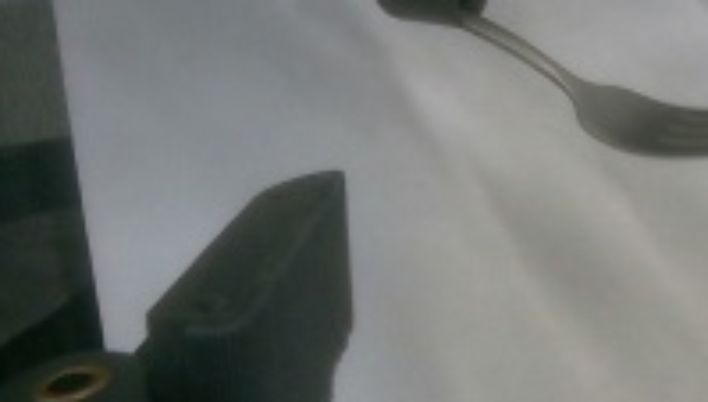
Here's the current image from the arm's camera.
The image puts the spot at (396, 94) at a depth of 0.249 m.
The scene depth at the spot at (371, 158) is 0.234 m.
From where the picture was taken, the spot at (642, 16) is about 0.268 m away.
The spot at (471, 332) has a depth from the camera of 0.198 m.
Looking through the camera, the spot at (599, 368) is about 0.190 m away.
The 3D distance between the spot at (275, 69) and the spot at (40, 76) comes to 1.072 m.
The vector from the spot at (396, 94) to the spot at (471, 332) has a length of 0.086 m.
